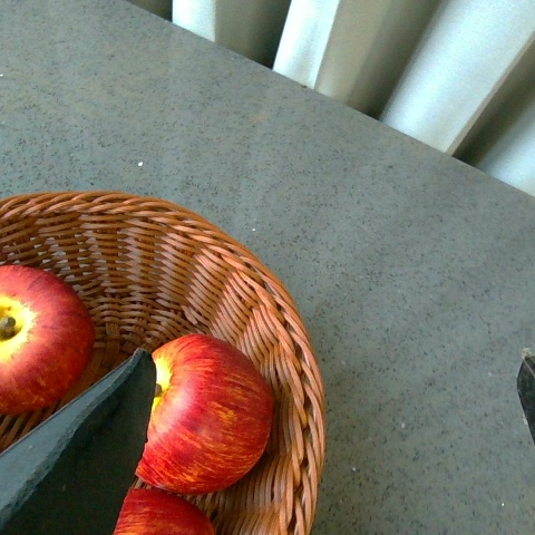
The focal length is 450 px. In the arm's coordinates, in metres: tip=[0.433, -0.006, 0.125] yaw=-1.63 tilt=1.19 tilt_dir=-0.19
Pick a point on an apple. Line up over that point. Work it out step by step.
Apple: at (15, 328)
Going straight down, the gripper lands at: (218, 478)
Gap right in the image ≈ -0.099 m
Gap up in the image ≈ 0.055 m
Image right, in the arm's axes = (cos(yaw), sin(yaw)) = (cos(-1.63), sin(-1.63)) = (-0.059, -0.998)
Image up, in the arm's axes = (-sin(yaw), cos(yaw)) = (0.998, -0.059)
Move = gap right × image right + gap up × image up = -0.099 × (-0.059, -0.998) + 0.055 × (0.998, -0.059) = (0.061, 0.096) m
Goal = tip + move = (0.433, -0.006) + (0.061, 0.096) = (0.494, 0.090) m
Length of the move = √(0.061² + 0.096²) = 0.114 m
Already lined up (within 0.02 m)? 0.114 ≥ 0.02, so no
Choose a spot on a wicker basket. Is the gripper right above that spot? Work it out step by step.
Wicker basket: at (157, 275)
Going straight down, the gripper lands at: (218, 478)
Gap right in the image ≈ -0.044 m
Gap up in the image ≈ 0.120 m
Image right, in the arm's axes = (cos(yaw), sin(yaw)) = (cos(-1.63), sin(-1.63)) = (-0.059, -0.998)
Image up, in the arm's axes = (-sin(yaw), cos(yaw)) = (0.998, -0.059)
Move = gap right × image right + gap up × image up = -0.044 × (-0.059, -0.998) + 0.120 × (0.998, -0.059) = (0.122, 0.037) m
Goal = tip + move = (0.433, -0.006) + (0.122, 0.037) = (0.555, 0.031) m
Length of the move = √(0.122² + 0.037²) = 0.127 m
Lined up (within 0.02 m)? 0.127 ≥ 0.02, so no
